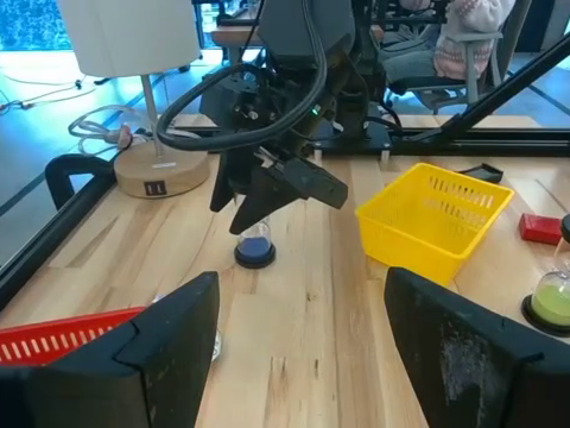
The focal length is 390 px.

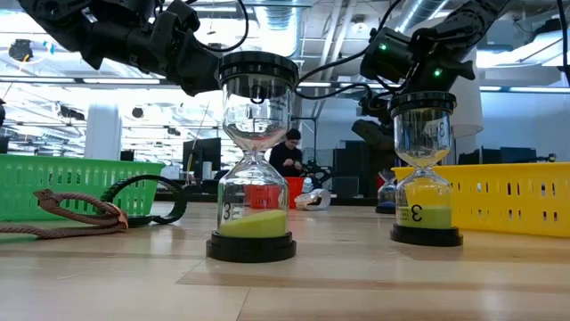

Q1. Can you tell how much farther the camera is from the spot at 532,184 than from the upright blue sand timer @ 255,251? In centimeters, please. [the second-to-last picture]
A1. 13.8

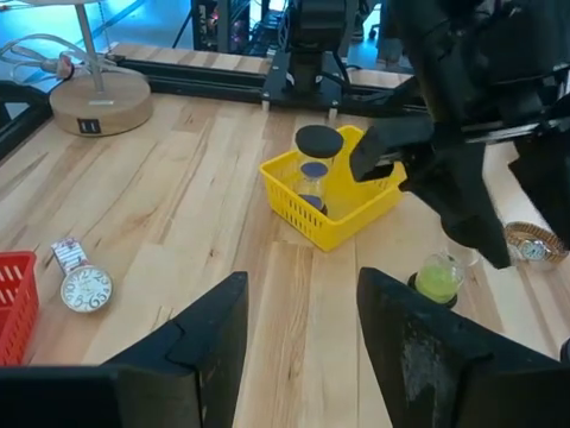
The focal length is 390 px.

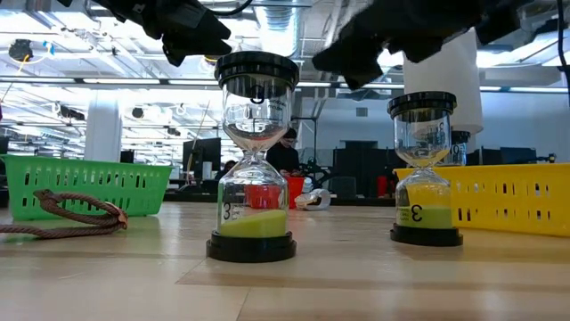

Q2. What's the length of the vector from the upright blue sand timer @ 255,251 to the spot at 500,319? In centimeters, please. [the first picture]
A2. 34.5

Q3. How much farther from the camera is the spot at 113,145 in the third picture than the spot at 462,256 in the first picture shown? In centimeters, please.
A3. 17.3

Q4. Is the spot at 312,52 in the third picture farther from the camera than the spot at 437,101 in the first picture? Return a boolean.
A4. false

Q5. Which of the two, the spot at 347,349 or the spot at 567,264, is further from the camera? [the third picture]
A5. spot at 567,264

